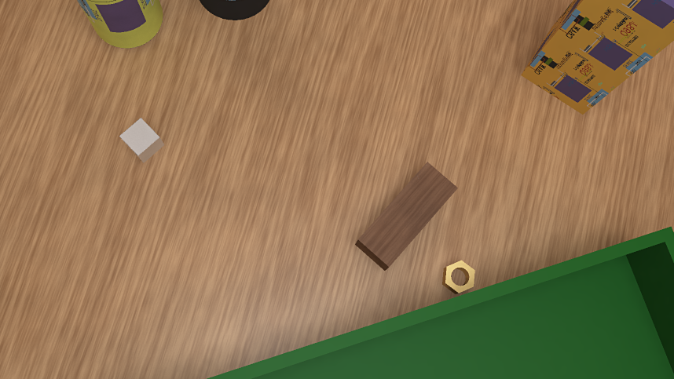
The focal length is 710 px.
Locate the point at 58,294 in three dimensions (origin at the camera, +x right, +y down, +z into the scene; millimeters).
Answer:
(-243, 92, 622)

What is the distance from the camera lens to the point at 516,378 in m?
0.628

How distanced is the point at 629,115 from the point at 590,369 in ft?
0.816

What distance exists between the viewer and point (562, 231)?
2.181 feet

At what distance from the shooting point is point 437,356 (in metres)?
0.628

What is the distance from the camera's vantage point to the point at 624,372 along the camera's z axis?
2.086ft

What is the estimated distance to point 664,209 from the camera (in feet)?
2.218

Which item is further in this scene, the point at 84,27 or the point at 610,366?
the point at 84,27

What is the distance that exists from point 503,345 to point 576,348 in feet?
0.219

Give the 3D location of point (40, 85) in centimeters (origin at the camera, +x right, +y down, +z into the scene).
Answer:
(-27.5, -9.6, 66.3)

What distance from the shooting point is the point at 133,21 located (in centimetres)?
62.8

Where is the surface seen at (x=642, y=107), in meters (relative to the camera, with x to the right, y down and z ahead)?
(0.300, -0.081, 0.698)

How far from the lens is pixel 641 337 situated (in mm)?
644

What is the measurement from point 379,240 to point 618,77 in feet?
0.812

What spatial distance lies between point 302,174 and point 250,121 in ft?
0.230

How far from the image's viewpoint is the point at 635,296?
0.652 meters

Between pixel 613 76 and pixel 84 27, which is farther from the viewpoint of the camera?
pixel 84 27

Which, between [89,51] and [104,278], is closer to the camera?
[104,278]

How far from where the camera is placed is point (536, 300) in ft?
2.117

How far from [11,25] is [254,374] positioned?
15.97 inches

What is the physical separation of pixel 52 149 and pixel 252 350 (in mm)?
258
